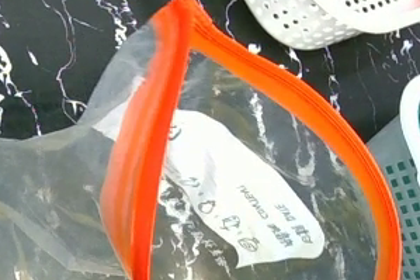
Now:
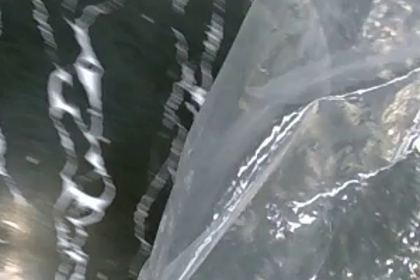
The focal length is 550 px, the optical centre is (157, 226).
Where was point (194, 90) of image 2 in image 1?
[37, 192]
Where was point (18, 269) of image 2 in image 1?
out of view
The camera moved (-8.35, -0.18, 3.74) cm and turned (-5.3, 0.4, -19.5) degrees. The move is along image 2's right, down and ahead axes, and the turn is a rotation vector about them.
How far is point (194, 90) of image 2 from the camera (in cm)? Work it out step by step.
Match in image 1: (37, 192)
Lens distortion: small
Corrected for the turn = (37, 192) rotated by (5.3, -0.4, 19.5) degrees = (59, 102)
Parallax in x = 59 - 194 = -135 px
Pixels from centre = 59 - 157 = -98 px
Depth = (focal length * move right - pixels from centre * move ahead) / parallax = (550 * (-8.35) - (-98) * 3.74) / (-135) = (-4592.5 - (-366.52)) / (-135) = -4225.98 / (-135) = 31.3 cm
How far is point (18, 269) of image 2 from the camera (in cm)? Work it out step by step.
Match in image 1: out of view, so can't triangulate
Estimated depth: about 27.1 cm
